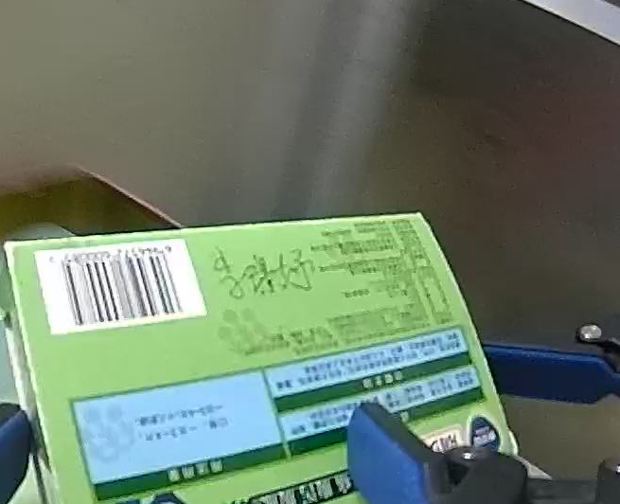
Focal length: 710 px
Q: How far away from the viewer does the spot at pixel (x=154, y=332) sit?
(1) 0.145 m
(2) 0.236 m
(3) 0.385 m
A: 1
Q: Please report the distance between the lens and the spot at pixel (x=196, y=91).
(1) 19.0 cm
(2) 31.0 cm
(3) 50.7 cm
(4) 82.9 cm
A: 3
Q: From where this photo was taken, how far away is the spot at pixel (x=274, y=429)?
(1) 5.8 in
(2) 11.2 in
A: 1
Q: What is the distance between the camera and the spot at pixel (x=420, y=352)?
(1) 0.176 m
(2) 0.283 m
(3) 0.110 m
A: 1
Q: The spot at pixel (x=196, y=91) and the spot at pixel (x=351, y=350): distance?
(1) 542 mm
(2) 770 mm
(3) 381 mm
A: 3
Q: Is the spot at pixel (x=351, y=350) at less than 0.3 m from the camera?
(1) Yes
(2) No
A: 1
